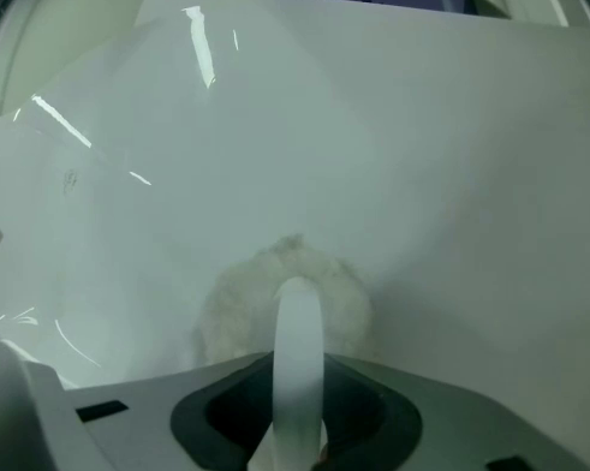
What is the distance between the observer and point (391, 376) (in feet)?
0.174

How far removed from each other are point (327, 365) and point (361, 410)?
0.102 feet

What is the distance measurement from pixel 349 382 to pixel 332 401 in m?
0.024

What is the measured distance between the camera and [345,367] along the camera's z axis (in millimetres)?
69

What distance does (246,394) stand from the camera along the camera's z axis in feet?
0.192

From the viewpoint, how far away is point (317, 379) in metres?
0.075

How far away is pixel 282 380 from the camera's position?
75mm

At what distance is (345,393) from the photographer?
5.9 cm

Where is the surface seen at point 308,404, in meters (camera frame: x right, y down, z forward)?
(0.006, 0.085, 0.068)

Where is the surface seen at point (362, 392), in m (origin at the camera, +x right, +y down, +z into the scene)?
(0.025, 0.058, 0.050)

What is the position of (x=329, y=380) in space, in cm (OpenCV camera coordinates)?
(1.7, 7.3, 7.3)

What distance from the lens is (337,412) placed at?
6.1 centimetres

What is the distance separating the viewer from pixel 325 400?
0.228ft

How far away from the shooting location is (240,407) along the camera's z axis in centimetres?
5.4
